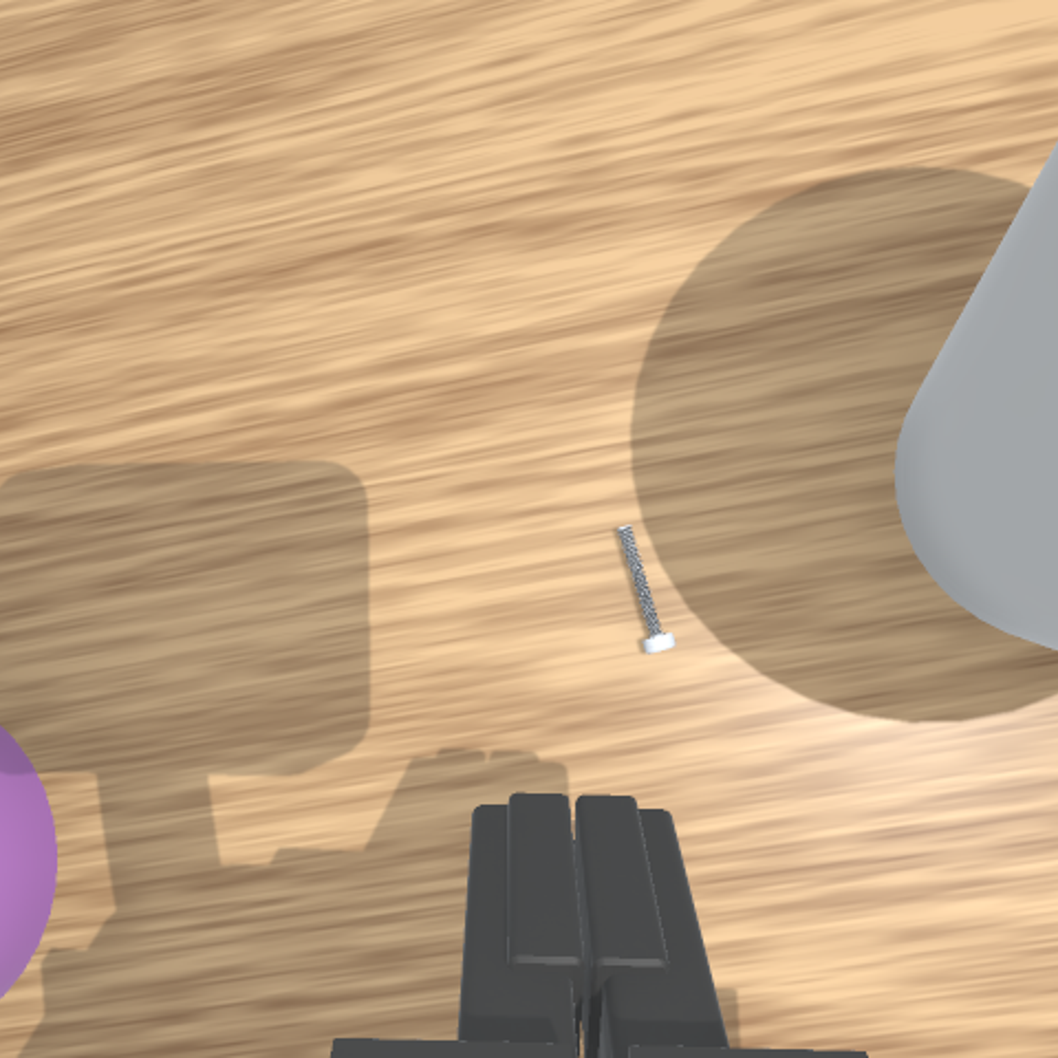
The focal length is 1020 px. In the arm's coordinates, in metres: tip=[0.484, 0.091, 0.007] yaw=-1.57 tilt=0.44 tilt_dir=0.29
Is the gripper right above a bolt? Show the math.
Bolt: at (644, 594)
Going straight down, the gripper lands at: (589, 786)
Gap right in the image ~ 0.010 m
Gap up in the image ~ 0.036 m
Image right, in the arm's axes = (cos(yaw), sin(yaw)) = (cos(-1.57), sin(-1.57)) = (0.001, -1.000)
Image up, in the arm's axes = (-sin(yaw), cos(yaw)) = (1.000, 0.001)
Move = gap right * image right + gap up * image up = 0.010 * (0.001, -1.000) + 0.036 * (1.000, 0.001) = (0.036, -0.010) m
Goal = tip + move = (0.484, 0.091) + (0.036, -0.010) = (0.520, 0.081) m
Length of the move = sqrt(0.036**2 + (-0.010)**2) = 0.037 m
Lined up (within 0.02 m)? 0.037 >= 0.02, so no
